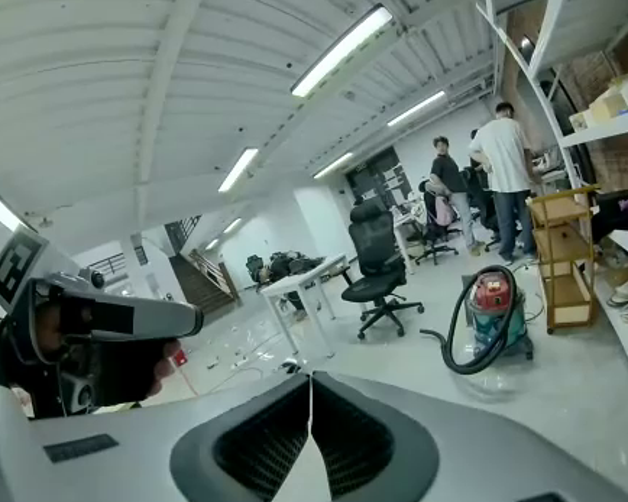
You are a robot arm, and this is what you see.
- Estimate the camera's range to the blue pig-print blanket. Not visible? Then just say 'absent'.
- absent
